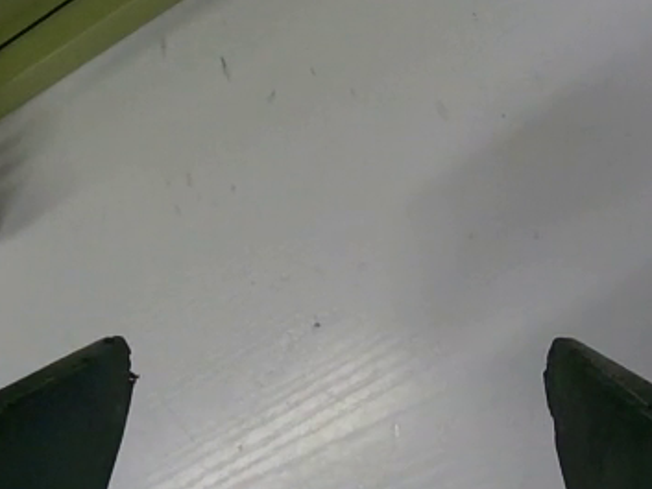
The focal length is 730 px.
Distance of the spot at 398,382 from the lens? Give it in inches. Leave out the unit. 10.5
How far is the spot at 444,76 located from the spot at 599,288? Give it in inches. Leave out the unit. 4.0
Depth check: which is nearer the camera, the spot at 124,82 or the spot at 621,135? spot at 621,135
